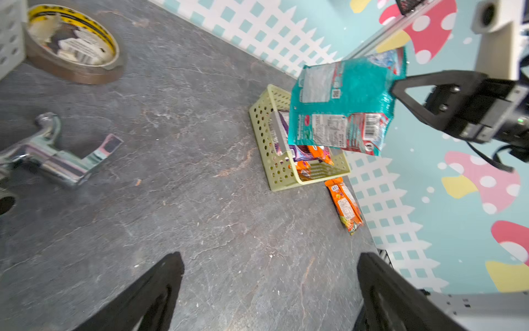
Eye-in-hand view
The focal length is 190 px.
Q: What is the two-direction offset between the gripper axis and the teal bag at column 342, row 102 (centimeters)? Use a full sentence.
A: Aiming the tool tip at the teal bag without moving forward requires 11.3cm to the right and 3.5cm up.
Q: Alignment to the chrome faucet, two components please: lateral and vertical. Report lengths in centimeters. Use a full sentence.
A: Lining the jaws up with the chrome faucet requires a translation of 18.8cm to the left and 0.1cm up.
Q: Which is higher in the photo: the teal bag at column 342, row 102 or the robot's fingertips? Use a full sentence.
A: In the photo, the teal bag at column 342, row 102 appears higher than the robot's fingertips.
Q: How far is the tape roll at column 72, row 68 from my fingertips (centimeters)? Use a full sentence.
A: Right now, the tape roll at column 72, row 68 is 29.2cm from the gripper tips.
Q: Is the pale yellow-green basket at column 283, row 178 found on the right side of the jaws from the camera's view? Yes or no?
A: yes
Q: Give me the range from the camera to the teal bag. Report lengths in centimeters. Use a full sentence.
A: Looking through the camera, the teal bag is about 27.6cm away.
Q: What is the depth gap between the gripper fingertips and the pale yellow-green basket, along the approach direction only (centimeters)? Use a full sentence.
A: Looking down the gripper's axis, the fingertips are behind the pale yellow-green basket by 25.1cm.
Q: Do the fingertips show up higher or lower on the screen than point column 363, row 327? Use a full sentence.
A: The fingertips are higher in the photo.
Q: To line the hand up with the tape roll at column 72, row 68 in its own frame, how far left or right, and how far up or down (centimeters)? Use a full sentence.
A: Aligning the claw with the tape roll at column 72, row 68 in the gripper frame takes 22.3cm to the left and 8.1cm up.
